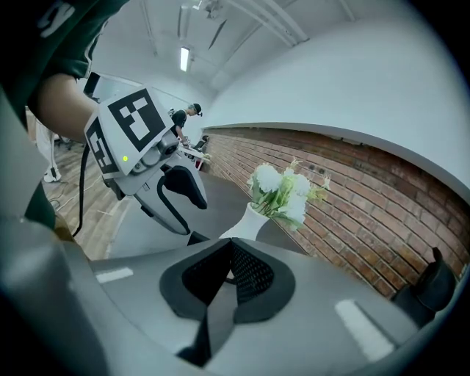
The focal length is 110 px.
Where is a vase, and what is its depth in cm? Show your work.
Position in the image: (248, 226)
Edge pixels: (238, 222), (255, 237)
Apparent size = √((255 − 238)² + (237 − 222)²) = 23 px
Physical size ≈ 5.3 cm
Depth = focal length × physical size ÷ apparent size = 110 × 5.3 ÷ 23 = 25.3 cm
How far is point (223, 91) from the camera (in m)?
2.86
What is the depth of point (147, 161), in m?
0.10
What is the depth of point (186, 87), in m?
3.18
